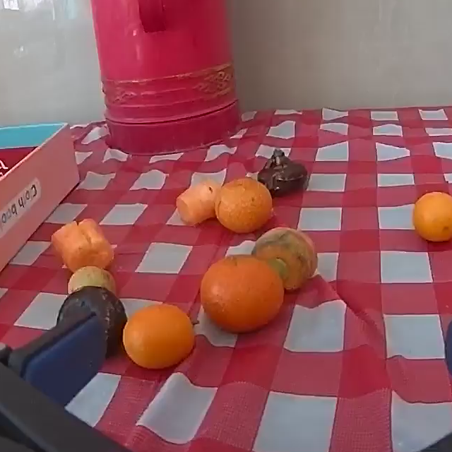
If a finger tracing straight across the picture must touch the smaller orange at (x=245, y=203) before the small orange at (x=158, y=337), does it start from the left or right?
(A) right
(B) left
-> A
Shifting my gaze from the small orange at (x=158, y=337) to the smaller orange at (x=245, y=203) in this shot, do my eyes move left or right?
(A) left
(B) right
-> B
